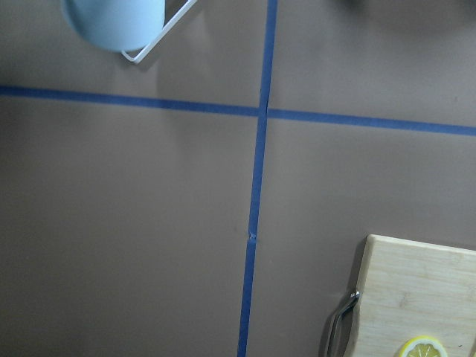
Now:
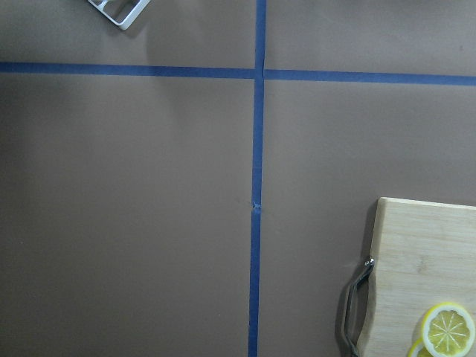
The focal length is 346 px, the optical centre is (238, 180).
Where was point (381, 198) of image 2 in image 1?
[370, 236]
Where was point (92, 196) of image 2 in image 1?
[98, 219]
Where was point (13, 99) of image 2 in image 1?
[27, 123]
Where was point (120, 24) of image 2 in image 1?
[133, 59]
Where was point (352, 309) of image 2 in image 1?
[336, 336]
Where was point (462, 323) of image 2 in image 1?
[437, 355]
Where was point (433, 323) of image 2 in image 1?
[410, 354]
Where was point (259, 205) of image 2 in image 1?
[255, 235]
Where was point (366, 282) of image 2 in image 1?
[350, 312]
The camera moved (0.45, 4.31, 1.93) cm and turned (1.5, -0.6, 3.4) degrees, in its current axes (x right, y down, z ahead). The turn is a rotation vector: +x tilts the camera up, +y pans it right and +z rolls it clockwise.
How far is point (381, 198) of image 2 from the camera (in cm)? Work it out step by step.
Same point in image 1: (370, 236)
Lens distortion: small
Without the rotation = (370, 236) rotated by (-1.5, 0.6, -3.4) degrees = (378, 237)
Disparity in y = 237 - 198 = 39 px
Pixels from centre = 237 - 180 = 57 px
Depth = (focal length * move down - pixels from centre * move ahead) / disparity = (346 * 4.31 - 57 * 1.93) / 39 = (1491.26 - 110.01) / 39 = 1381.25 / 39 = 35.4 cm
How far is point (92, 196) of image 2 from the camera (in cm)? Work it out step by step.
Same point in image 1: (98, 219)
Lens distortion: small
Without the rotation = (98, 219) rotated by (-1.5, 0.6, -3.4) degrees = (105, 236)
Disparity in y = 236 - 196 = 40 px
Pixels from centre = 236 - 180 = 56 px
Depth = (focal length * move down - pixels from centre * move ahead) / disparity = (346 * 4.31 - 56 * 1.93) / 40 = (1491.26 - 108.08) / 40 = 1383.18 / 40 = 34.6 cm
